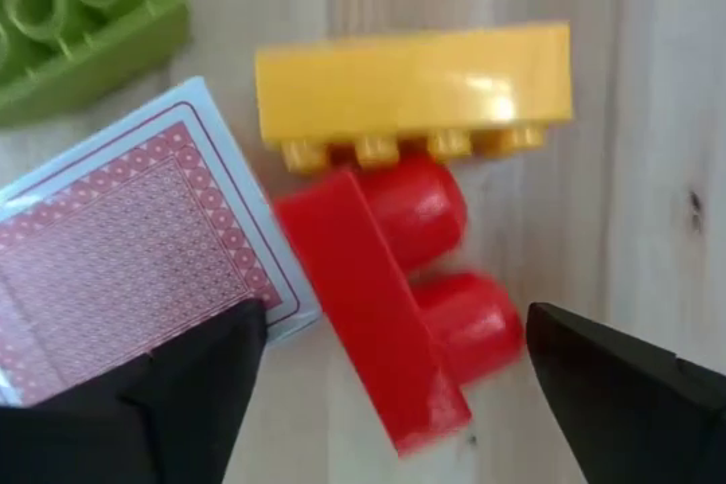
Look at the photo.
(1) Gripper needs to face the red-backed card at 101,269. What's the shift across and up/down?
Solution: Left 0.070 m; up 0.014 m
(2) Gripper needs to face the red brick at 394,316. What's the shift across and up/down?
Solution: Left 0.003 m; up 0.010 m
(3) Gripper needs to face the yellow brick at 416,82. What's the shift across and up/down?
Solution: Right 0.001 m; up 0.055 m
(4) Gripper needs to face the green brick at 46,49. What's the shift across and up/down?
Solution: Left 0.081 m; up 0.063 m
